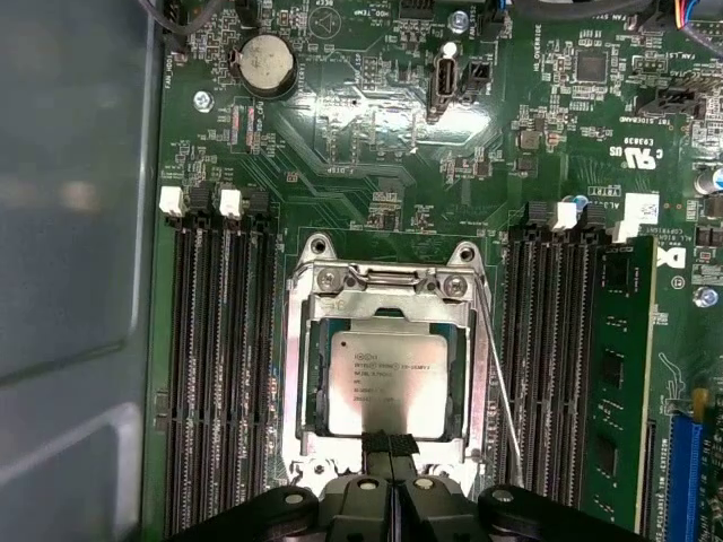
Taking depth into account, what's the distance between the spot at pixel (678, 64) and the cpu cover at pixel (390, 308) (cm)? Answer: Approx. 14.5 cm.
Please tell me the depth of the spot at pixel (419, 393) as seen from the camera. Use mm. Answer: Approx. 162 mm.
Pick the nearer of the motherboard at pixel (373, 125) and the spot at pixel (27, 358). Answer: The spot at pixel (27, 358).
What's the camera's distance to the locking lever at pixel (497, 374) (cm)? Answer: Approx. 16.8 cm.
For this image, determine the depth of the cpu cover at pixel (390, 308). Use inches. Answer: Approx. 6.5 in.
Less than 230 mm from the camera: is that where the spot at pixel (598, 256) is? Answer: Yes.
